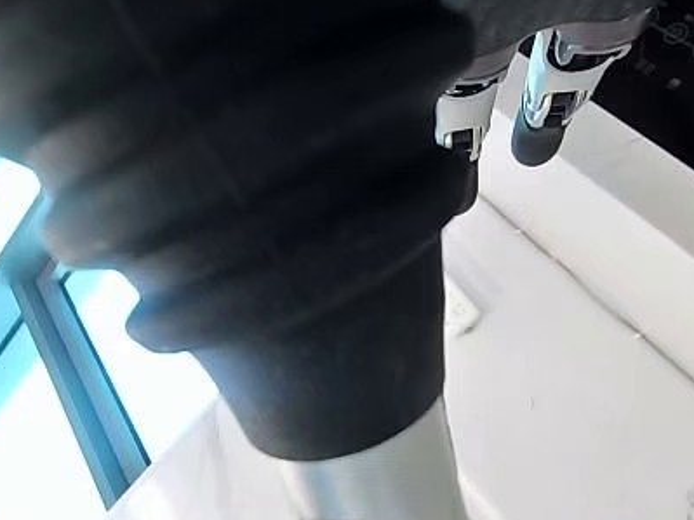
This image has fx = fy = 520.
**Depth-wise, point <233, 517> or point <218, 79>: which comes first?**
Depth-wise, of point <233, 517> and point <218, 79>, the nearer is point <218, 79>.

**Please tell me the depth of point <220, 49> as seen from the camera. Use inches.**
The depth of point <220, 49> is 1.8 inches.

**How far off is point <145, 519> from whoever took this picture, in inches?**
In camera coordinates, point <145, 519> has a depth of 33.6 inches.

**How far does point <145, 519> sit from point <220, 49>, in inches?**
A straight line from point <220, 49> to point <145, 519> would be 39.2 inches long.

**Depth of point <625, 343> from the viewer, in inches?**
From the viewpoint of this photo, point <625, 343> is 28.3 inches away.

**Can you tell how far point <301, 496> is from the camera, in inches?**
Along the camera's viewing axis, point <301, 496> is 2.4 inches out.

**I want to know how far point <247, 404> is from the camera. Use inches.**
From where the picture was taken, point <247, 404> is about 2.4 inches away.

